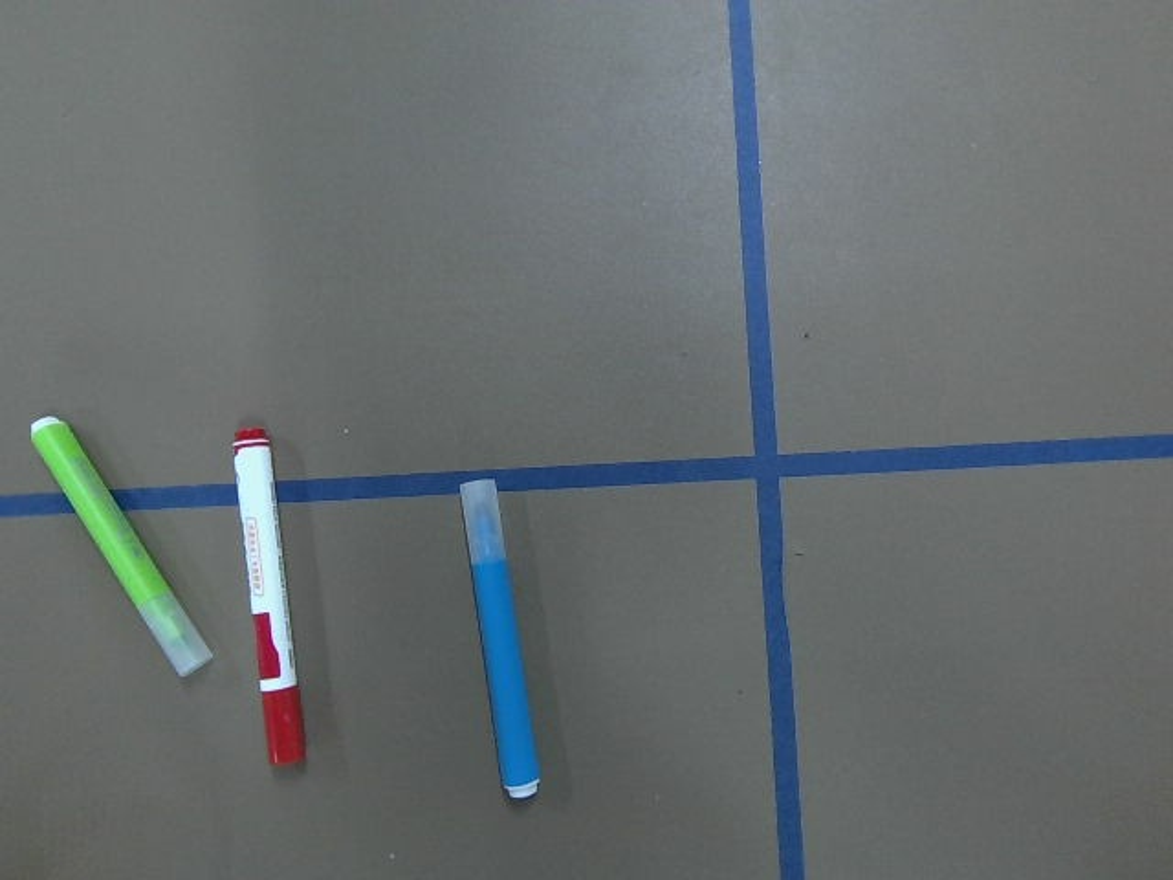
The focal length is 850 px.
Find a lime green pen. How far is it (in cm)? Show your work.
Location: (55, 440)
Edge pixels: (40, 418), (197, 668)
Size in pixels = √((197 - 40)² + (668 - 418)²) = 295 px
True size ≈ 13.3 cm
Depth = focal length · true size / size in pixels = 850 · 13.3 / 295 = 38.3 cm
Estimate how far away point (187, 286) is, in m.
0.393
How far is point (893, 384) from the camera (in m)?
0.371
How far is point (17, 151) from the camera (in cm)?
40.5
